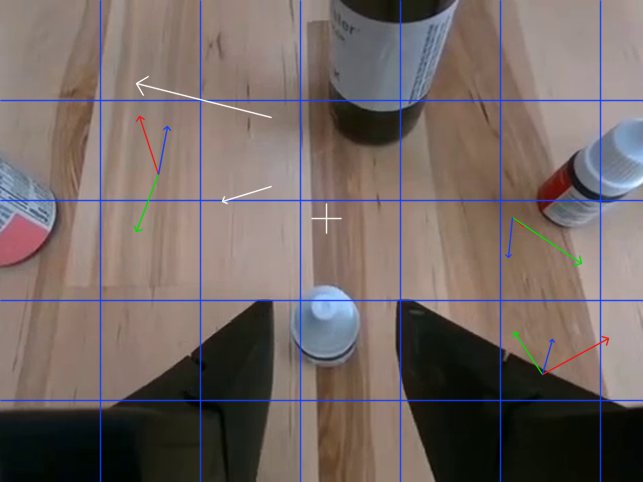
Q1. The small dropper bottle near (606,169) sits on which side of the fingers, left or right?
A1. right

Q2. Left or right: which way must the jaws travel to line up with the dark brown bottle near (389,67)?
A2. right

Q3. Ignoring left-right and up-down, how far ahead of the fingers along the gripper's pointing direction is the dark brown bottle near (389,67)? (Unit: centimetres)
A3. 3.6 centimetres

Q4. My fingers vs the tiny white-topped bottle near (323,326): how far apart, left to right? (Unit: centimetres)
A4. left: 0.5 centimetres

